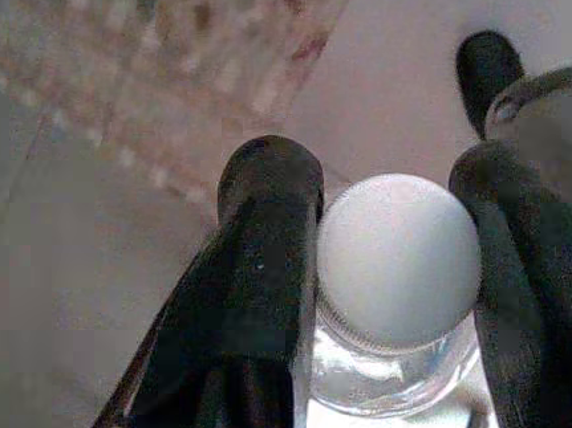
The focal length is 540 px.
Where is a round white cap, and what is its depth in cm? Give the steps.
Pixel: (397, 251)
Endpoints: (398, 175), (398, 347)
Span in the image = 347 - 175 = 172 px
Real span ≈ 2.6 cm
Distance from the camera = focal length · real span / span in the image = 540 · 2.6 / 172 = 8.2 cm
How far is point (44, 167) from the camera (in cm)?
72.4
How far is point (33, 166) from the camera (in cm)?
72.6
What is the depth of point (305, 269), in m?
0.07
